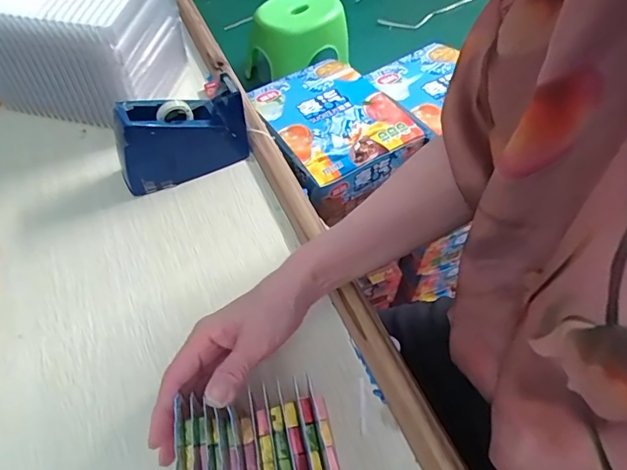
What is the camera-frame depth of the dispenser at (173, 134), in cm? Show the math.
Opposite edges: (118, 152), (244, 116)
True size parallel to the image plane ≈ 13.9 cm
Size in pixels = √((244 - 118)² + (152 - 116)²) = 131 px
Focal length ≈ 480 px
Distance from the camera = focal length × true size / size in pixels = 480 × 13.9 / 131 = 50.9 cm
